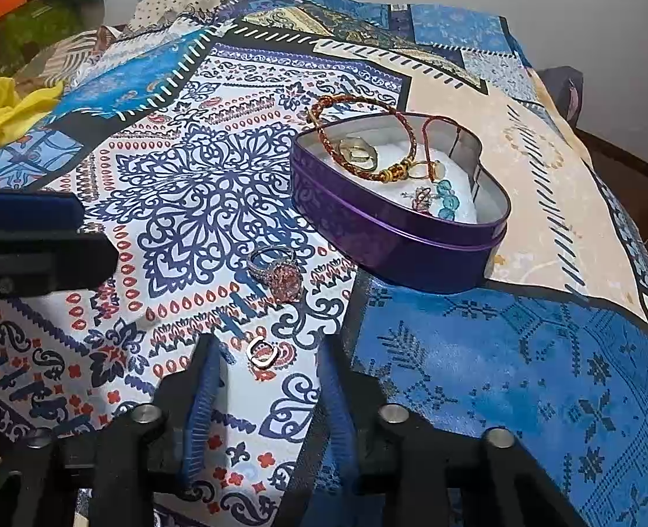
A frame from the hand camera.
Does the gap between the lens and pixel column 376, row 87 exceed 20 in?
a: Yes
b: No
b: No
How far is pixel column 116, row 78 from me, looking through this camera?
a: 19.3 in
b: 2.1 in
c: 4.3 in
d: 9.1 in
d: 9.1 in
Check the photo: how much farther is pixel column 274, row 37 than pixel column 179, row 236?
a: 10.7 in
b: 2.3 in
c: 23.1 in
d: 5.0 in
d: 5.0 in
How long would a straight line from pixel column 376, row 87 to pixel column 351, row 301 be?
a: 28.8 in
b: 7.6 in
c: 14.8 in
b: 7.6 in
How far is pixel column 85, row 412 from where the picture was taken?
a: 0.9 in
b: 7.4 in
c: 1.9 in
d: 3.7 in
d: 3.7 in
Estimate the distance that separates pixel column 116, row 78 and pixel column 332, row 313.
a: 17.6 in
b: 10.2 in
b: 10.2 in
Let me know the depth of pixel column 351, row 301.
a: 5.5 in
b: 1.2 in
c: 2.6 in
a: 5.5 in
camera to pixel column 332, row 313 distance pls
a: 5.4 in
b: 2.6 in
a: 5.4 in
